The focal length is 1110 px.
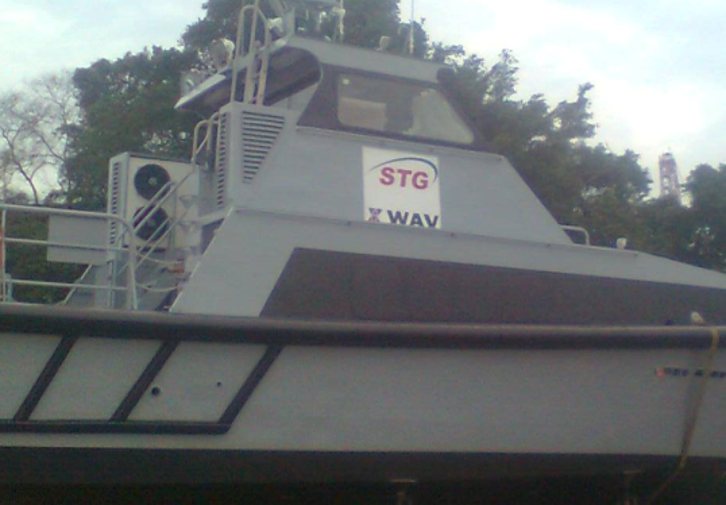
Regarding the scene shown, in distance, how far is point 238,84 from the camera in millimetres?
8772

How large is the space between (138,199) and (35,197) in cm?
1803

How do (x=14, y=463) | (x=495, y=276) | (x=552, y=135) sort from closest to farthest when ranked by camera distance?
(x=14, y=463)
(x=495, y=276)
(x=552, y=135)

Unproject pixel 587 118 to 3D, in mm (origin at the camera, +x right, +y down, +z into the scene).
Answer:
(4237, -2533, 20709)

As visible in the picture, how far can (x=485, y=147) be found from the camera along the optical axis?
822 cm

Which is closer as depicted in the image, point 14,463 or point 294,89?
point 14,463

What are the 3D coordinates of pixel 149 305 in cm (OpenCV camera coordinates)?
(-143, 36, 746)

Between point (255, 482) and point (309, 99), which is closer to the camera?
point (255, 482)

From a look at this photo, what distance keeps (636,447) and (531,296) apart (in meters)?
1.31

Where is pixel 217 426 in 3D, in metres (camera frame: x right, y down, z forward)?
(-0.84, 1.01, 6.45)

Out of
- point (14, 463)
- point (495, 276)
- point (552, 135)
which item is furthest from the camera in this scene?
point (552, 135)

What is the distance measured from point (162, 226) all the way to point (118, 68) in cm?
1737

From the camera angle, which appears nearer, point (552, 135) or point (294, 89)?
point (294, 89)

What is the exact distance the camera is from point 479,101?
65.1 feet

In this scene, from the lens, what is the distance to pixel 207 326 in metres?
6.34

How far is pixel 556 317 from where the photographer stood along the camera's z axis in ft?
24.3

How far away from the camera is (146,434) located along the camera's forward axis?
6.31m

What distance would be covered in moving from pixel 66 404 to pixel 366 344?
5.80 ft

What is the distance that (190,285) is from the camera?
21.6 ft

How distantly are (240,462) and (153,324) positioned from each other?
1.01 meters

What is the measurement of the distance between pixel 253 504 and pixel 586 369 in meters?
2.34

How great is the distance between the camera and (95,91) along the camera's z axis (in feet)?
81.6

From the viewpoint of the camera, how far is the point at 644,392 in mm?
7452
